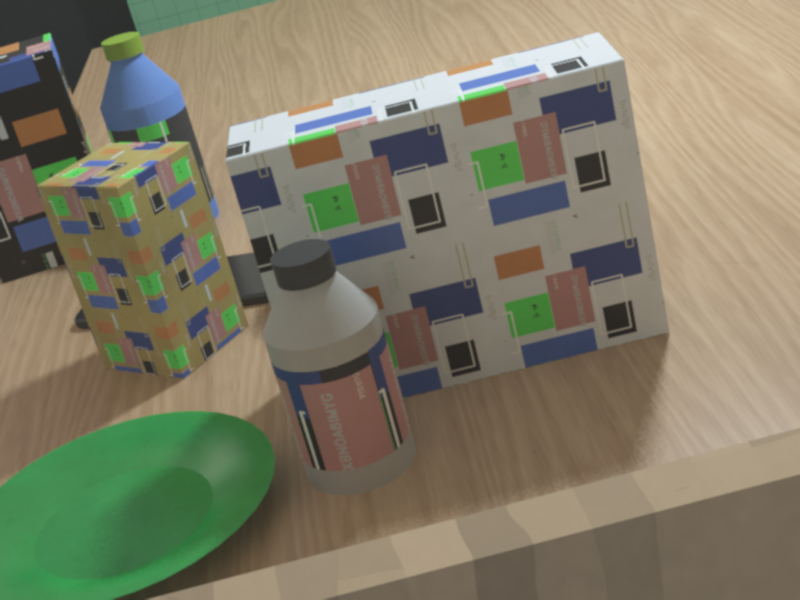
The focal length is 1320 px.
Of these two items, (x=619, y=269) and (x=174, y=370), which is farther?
(x=174, y=370)

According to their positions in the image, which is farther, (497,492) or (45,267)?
(45,267)

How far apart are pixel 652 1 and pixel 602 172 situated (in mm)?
702

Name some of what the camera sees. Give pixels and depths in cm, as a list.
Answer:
- box (470, 209): 69.8 cm

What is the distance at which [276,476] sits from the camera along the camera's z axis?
70.2 cm

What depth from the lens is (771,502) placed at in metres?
0.346

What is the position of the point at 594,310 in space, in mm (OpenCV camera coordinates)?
(107, 6, 729)

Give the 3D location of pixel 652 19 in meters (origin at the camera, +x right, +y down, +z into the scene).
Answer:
(0.245, -0.272, 1.283)

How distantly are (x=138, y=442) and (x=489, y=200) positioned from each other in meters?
0.241

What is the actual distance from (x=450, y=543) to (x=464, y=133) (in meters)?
0.362

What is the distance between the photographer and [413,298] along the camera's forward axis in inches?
28.24

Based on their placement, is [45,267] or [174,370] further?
[45,267]

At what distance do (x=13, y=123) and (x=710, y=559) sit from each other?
786mm

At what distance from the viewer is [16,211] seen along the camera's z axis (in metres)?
1.035

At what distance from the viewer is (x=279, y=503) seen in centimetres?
67.8

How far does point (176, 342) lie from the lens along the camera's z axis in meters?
0.821

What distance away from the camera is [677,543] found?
348mm

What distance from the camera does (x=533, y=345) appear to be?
73.5cm
